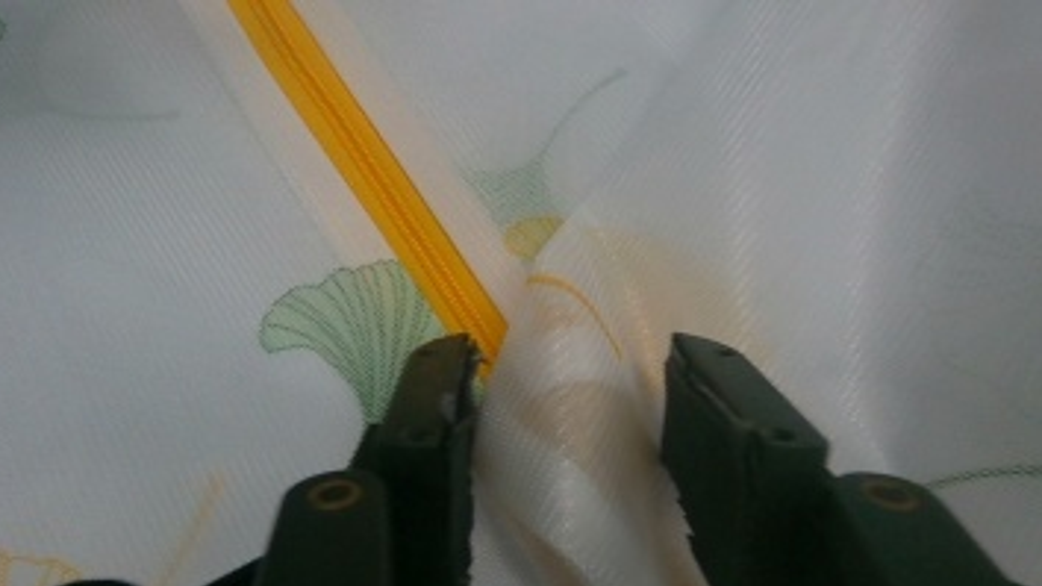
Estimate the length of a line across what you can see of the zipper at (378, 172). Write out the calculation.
True size ≈ 1.1 cm
Opposite edges: (353, 191), (399, 159)
Size in the image = sqrt((399 - 353)^2 + (191 - 159)^2) = 56 px
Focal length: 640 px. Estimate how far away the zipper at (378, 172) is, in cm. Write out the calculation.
Depth = focal length * true size / size in the image = 640 * 1.1 / 56 = 12.6 cm
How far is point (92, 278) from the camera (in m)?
0.120
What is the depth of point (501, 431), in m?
0.087
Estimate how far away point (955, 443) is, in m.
0.108
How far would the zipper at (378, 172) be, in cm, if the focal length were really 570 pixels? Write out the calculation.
Depth = focal length * true size / size in the image = 570 * 1.1 / 56 = 11.2 cm
